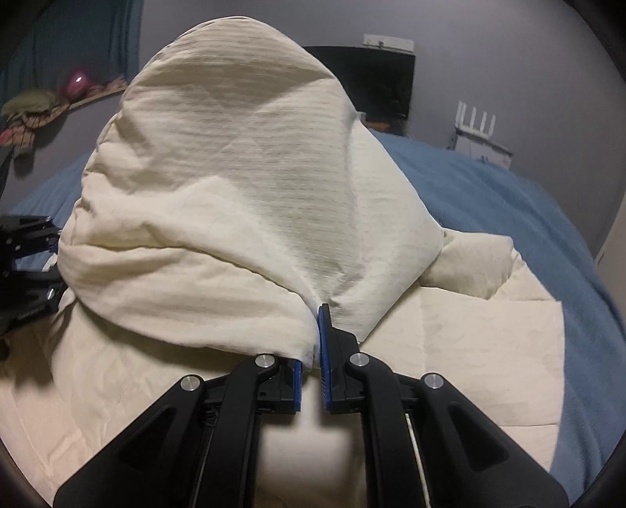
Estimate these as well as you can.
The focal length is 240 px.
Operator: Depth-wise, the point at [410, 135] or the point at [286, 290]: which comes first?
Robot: point at [286, 290]
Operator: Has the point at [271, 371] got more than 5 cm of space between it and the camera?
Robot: Yep.
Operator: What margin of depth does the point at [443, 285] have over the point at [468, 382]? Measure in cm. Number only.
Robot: 6.8
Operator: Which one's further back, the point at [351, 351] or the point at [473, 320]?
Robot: point at [473, 320]
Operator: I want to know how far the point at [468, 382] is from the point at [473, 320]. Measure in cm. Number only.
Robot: 5.5
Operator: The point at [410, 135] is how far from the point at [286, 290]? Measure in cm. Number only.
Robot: 149.6
